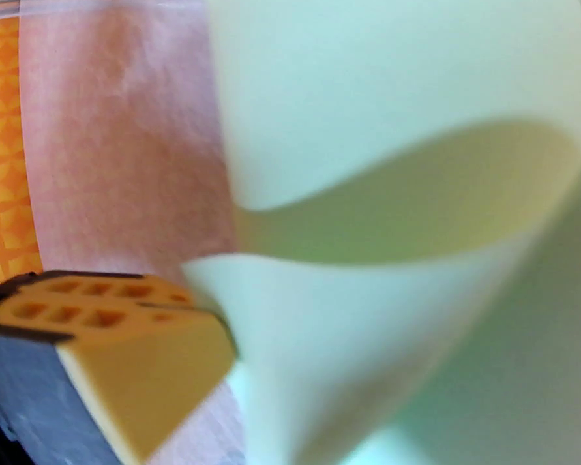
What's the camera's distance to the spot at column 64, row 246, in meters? 0.366
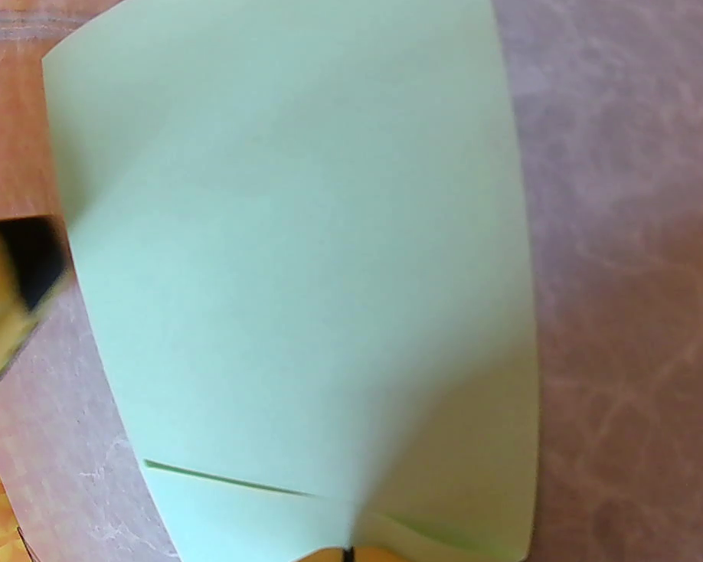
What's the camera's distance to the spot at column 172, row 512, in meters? 0.134
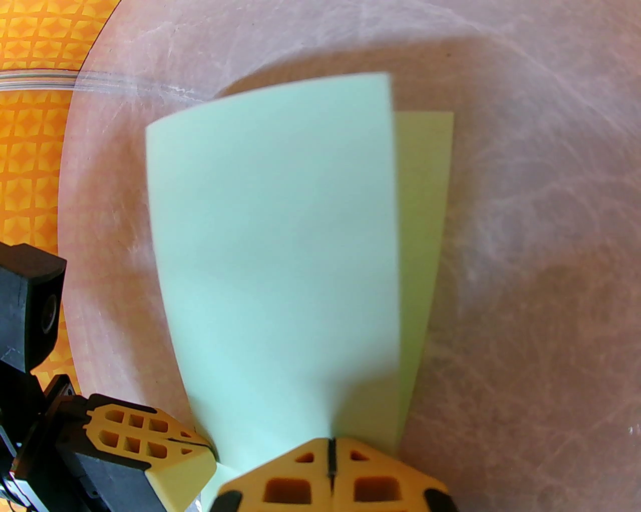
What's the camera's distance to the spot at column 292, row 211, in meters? 0.084
